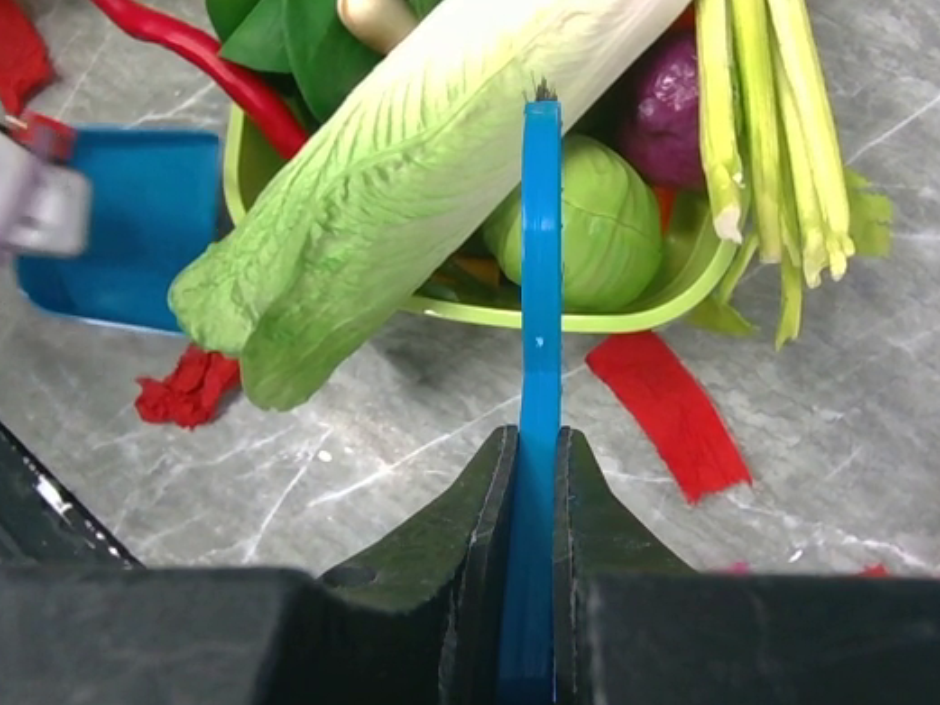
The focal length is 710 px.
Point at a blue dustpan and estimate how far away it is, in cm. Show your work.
Location: (156, 179)
Edges: (89, 319), (159, 130)
Size in the image = √((159 - 89)² + (319 - 130)²) = 202 px
Physical size ≈ 13.2 cm
Depth = focal length · physical size / size in the image = 710 · 13.2 / 202 = 46.4 cm
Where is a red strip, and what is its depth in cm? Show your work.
Location: (635, 365)
Edges: (646, 434), (704, 391)
Size in the image = √((704 - 646)² + (434 - 391)²) = 72 px
Physical size ≈ 4.3 cm
Depth = focal length · physical size / size in the image = 710 · 4.3 / 72 = 42.4 cm
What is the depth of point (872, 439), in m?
0.41
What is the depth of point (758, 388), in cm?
42.0
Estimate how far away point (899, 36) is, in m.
0.42
